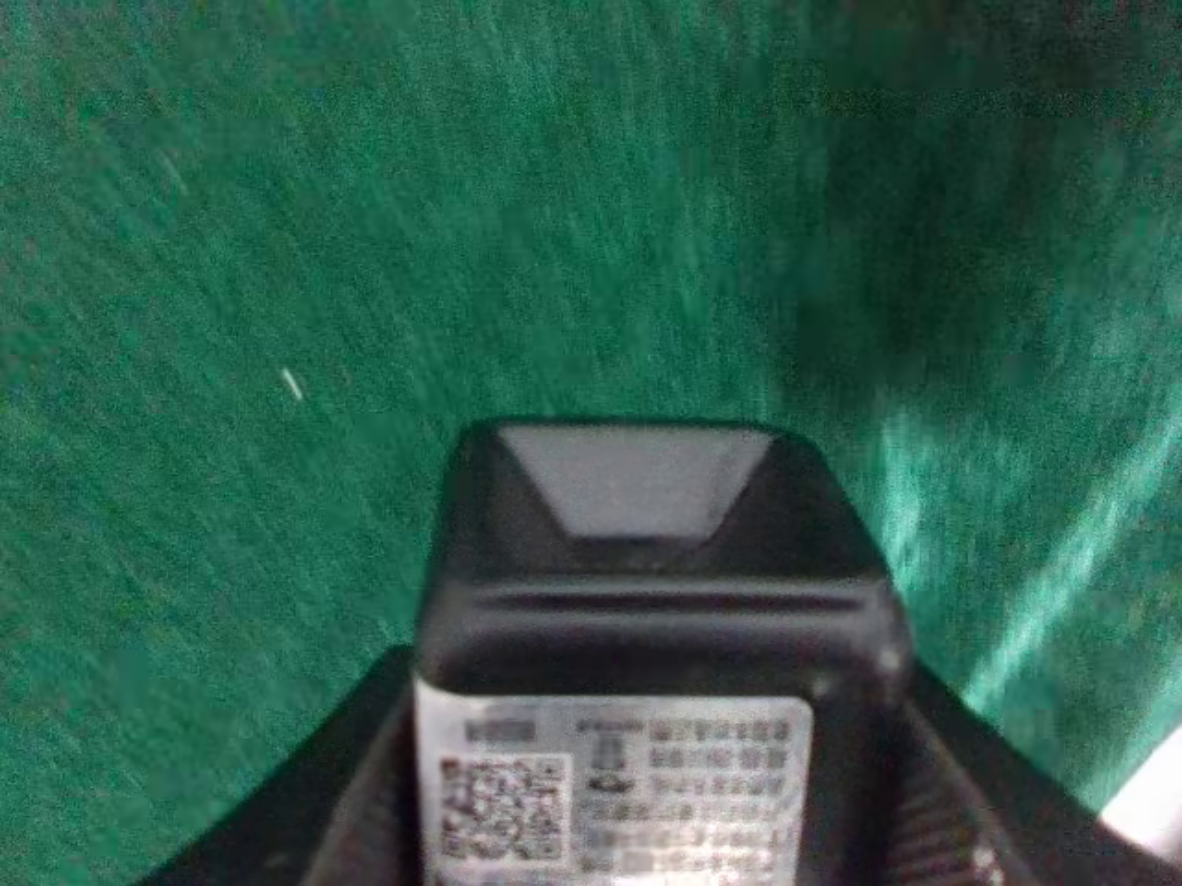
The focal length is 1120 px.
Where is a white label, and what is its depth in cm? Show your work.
Location: (543, 789)
Edge pixels: (420, 782), (806, 782)
Apparent span = 806 - 420 = 386 px
Actual span ~ 3.2 cm
Distance from the camera = focal length * actual span / apparent span = 1120 * 3.2 / 386 = 9.3 cm
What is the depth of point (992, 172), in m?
0.22
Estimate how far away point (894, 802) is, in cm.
9.8
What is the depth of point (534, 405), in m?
0.24
